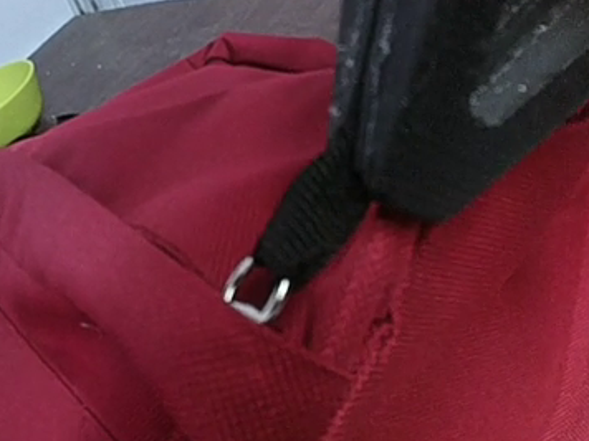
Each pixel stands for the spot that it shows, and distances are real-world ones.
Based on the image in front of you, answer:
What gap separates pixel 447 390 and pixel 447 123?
7.9cm

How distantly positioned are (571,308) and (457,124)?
0.12m

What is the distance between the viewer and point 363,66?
0.221 ft

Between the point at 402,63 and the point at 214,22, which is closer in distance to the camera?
the point at 402,63

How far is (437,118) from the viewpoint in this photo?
6.2cm

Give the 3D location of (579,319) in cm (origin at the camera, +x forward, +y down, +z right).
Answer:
(15.4, 3.0, 8.8)

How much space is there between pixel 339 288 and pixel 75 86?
1.659ft

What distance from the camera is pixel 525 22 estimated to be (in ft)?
0.23

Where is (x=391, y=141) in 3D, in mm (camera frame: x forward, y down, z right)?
(64, -9, 11)

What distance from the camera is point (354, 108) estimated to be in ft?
0.23

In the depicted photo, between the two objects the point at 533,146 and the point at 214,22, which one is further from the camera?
the point at 214,22

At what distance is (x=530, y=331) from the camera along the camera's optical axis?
0.465 ft

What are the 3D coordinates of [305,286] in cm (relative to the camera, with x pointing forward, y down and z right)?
(7.1, 0.8, 0.1)

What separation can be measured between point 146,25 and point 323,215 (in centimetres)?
56.0

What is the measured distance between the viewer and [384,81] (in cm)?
6.2

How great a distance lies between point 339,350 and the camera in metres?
0.07

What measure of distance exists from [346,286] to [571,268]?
125 mm

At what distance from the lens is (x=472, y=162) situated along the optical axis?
0.224 feet

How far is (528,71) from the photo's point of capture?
65 millimetres
